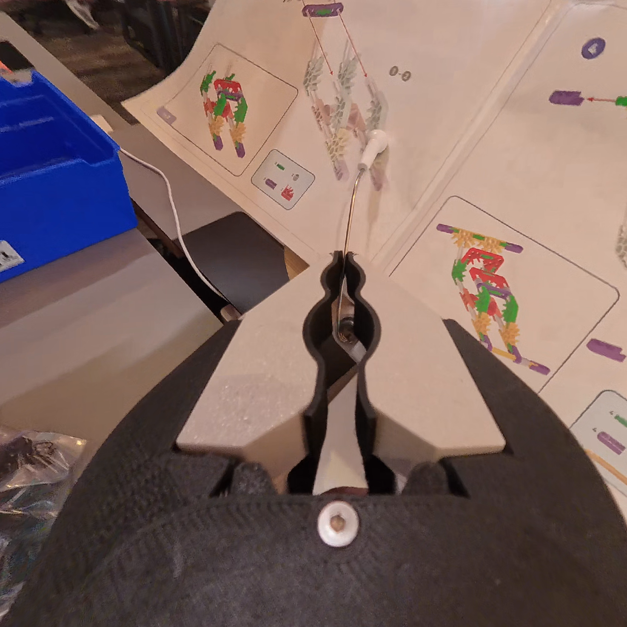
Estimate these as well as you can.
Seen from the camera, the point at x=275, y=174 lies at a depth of 0.18 meters.
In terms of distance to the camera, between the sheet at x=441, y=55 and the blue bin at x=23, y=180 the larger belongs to the blue bin.
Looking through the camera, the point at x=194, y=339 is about 0.34 meters away.
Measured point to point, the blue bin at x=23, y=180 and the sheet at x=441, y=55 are 0.34 meters apart.
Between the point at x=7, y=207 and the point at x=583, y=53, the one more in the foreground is the point at x=583, y=53.
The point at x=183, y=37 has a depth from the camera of 2.09 meters.
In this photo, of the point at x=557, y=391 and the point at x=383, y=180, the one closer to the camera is the point at x=557, y=391.
